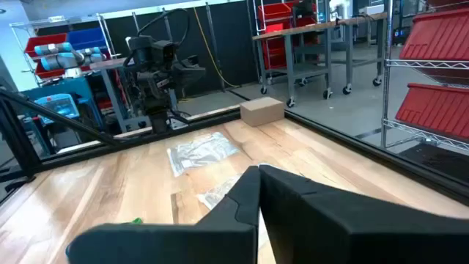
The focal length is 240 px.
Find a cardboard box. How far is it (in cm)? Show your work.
Pixel: (262, 111)
Edge pixels: (241, 116), (282, 106)
Size in pixels = √((282 - 241)² + (116 - 106)²) = 42 px
Physical size ≈ 13.0 cm
Depth = focal length · physical size / size in pixels = 240 · 13.0 / 42 = 74.3 cm
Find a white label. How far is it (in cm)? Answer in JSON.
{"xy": [57, 18], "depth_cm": 396.3}
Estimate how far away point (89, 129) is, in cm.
66.5
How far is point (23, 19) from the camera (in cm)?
397.4
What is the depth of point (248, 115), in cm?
71.0
